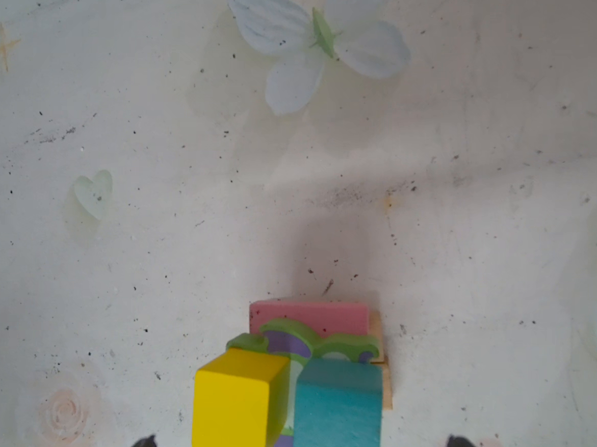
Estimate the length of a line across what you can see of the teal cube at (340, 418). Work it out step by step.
Actual span ≈ 3.0 cm
Edge pixels: (293, 416), (381, 421)
Span in pixels = √((381 - 293)² + (421 - 416)²) = 88 px
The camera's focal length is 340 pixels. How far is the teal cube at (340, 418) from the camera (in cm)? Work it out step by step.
Depth = focal length · actual span / span in pixels = 340 · 3.0 / 88 = 11.6 cm
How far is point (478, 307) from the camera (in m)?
0.192
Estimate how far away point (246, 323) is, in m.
0.224
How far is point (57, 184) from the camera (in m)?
0.257
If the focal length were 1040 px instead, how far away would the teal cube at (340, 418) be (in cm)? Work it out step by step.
Depth = focal length · actual span / span in pixels = 1040 · 3.0 / 88 = 35.5 cm
